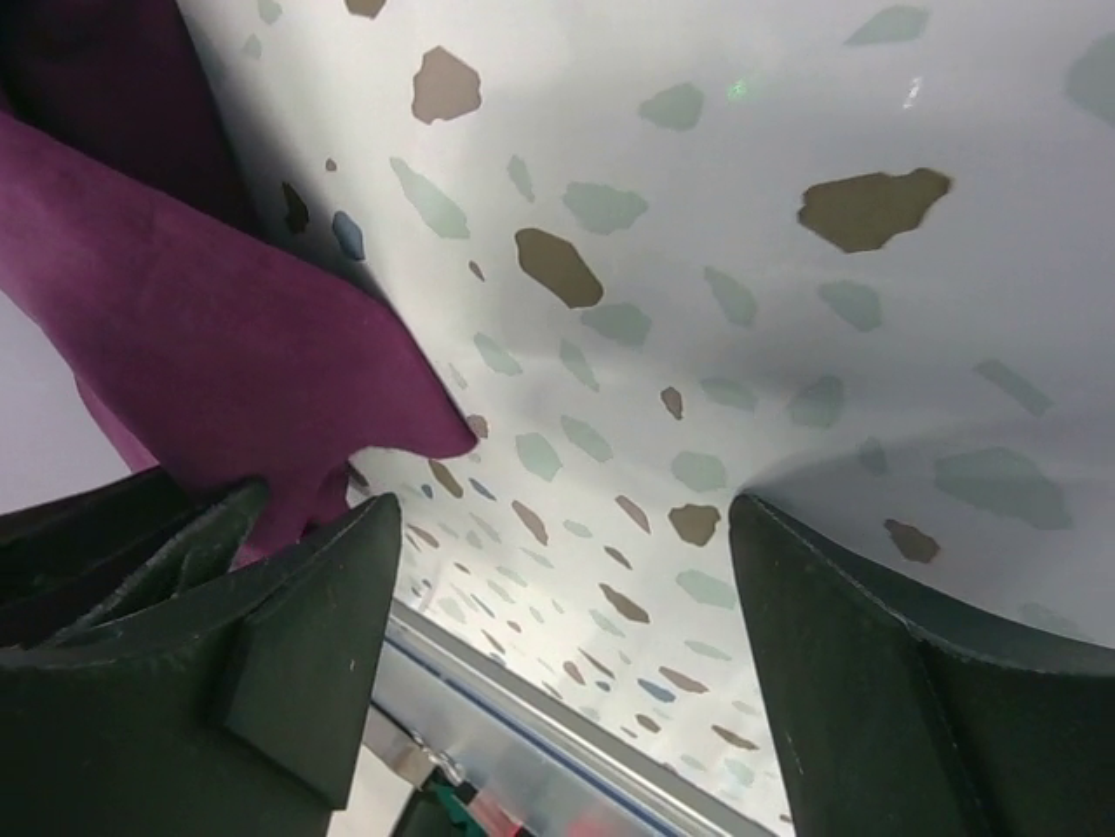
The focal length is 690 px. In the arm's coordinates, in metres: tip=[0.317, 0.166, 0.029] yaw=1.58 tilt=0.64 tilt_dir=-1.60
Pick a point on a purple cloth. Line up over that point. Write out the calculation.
Purple cloth: pixel (227, 361)
Spot straight below the gripper: (625, 444)
Offset right in the picture ≈ -0.110 m
Offset up in the picture ≈ -0.008 m (measured in the arm's xy plane; from this camera angle, the point appears above the landing spot)
Picture right, in the arm's axes = (cos(yaw), sin(yaw)) = (cos(1.58), sin(1.58)) = (-0.009, 1.000)
Picture up, in the arm's axes = (-sin(yaw), cos(yaw)) = (-1.000, -0.009)
Move = offset right × picture right + offset up × picture up = -0.110 × (-0.009, 1.000) + (-0.008) × (-1.000, -0.009) = (0.009, -0.110) m
Goal = tip + move = (0.317, 0.166) + (0.009, -0.110) = (0.326, 0.056) m
Length of the move = √(0.009² + (-0.110)²) = 0.110 m
Already lined up (within 0.02 m)? 0.110 ≥ 0.02, so no
